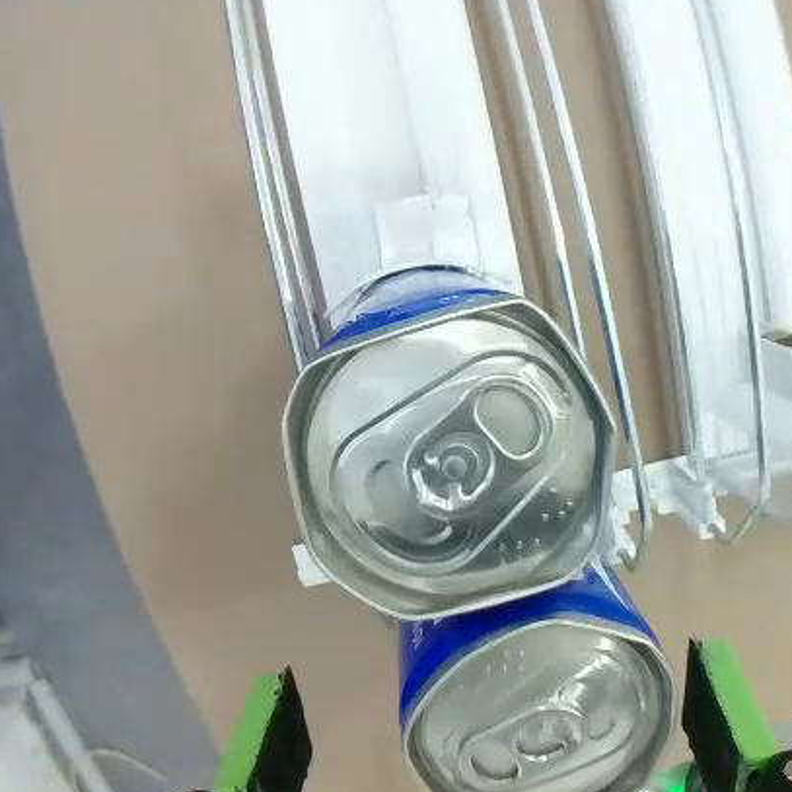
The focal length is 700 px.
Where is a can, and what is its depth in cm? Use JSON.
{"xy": [538, 697], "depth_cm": 12.1}
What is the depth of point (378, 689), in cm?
28.4
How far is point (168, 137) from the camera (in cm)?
20.6
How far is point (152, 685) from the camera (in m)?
1.319
